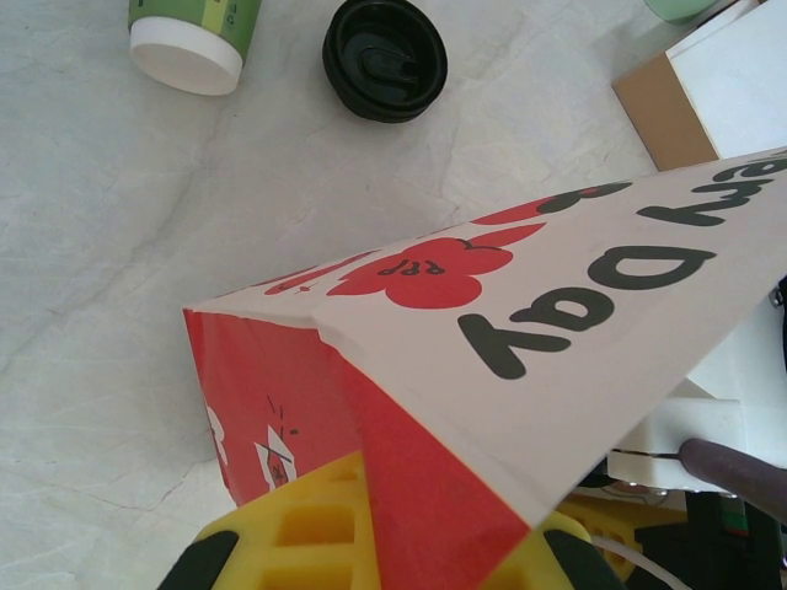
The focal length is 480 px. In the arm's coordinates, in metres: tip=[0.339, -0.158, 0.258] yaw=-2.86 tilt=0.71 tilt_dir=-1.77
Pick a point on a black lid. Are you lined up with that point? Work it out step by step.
Black lid: at (384, 52)
Going straight down, the gripper lands at: (253, 406)
Gap right in the picture ≈ 0.082 m
Gap up in the picture ≈ 0.255 m
Picture right, in the arm's axes = (cos(yaw), sin(yaw)) = (cos(-2.86), sin(-2.86)) = (-0.961, -0.278)
Picture up, in the arm's axes = (-sin(yaw), cos(yaw)) = (0.278, -0.961)
Move = gap right × picture right + gap up × picture up = 0.082 × (-0.961, -0.278) + 0.255 × (0.278, -0.961) = (-0.008, -0.268) m
Target = tip + move = (0.339, -0.158) + (-0.008, -0.268) = (0.331, -0.426) m
Distance to move = √((-0.008)² + (-0.268)²) = 0.268 m
Lined up (within 0.02 m)? 0.268 ≥ 0.02, so no
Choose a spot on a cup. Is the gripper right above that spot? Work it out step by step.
Cup: at (189, 43)
Going straight down, the gripper lands at: (253, 406)
Gap right in the picture ≈ -0.049 m
Gap up in the picture ≈ 0.202 m
Picture right, in the arm's axes = (cos(yaw), sin(yaw)) = (cos(-2.86), sin(-2.86)) = (-0.961, -0.278)
Picture up, in the arm's axes = (-sin(yaw), cos(yaw)) = (0.278, -0.961)
Move = gap right × picture right + gap up × picture up = -0.049 × (-0.961, -0.278) + 0.202 × (0.278, -0.961) = (0.103, -0.181) m
Target = tip + move = (0.339, -0.158) + (0.103, -0.181) = (0.442, -0.339) m
Distance to move = √(0.103² + (-0.181)²) = 0.208 m
Lined up (within 0.02 m)? 0.208 ≥ 0.02, so no
